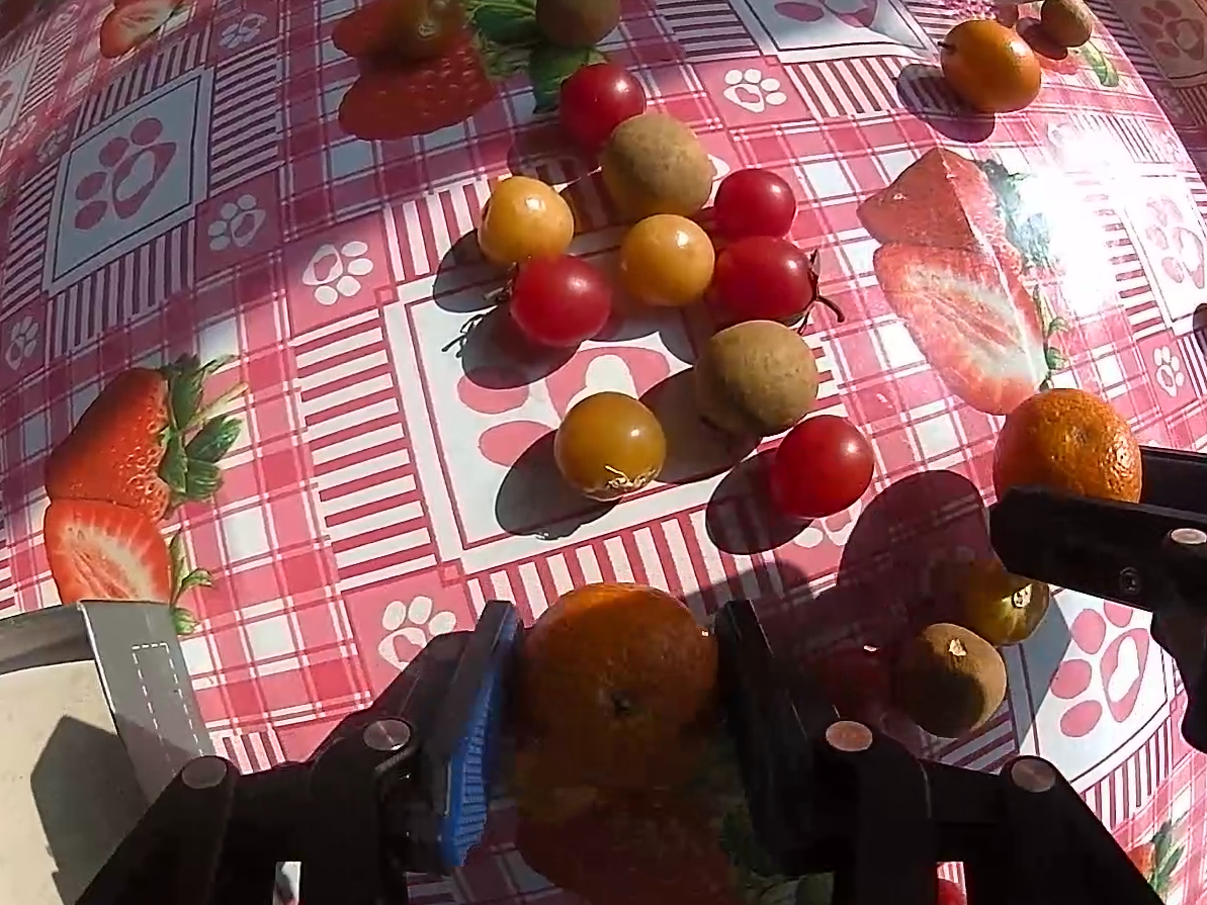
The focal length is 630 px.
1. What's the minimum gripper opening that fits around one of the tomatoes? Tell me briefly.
Close to 2.3 centimetres.
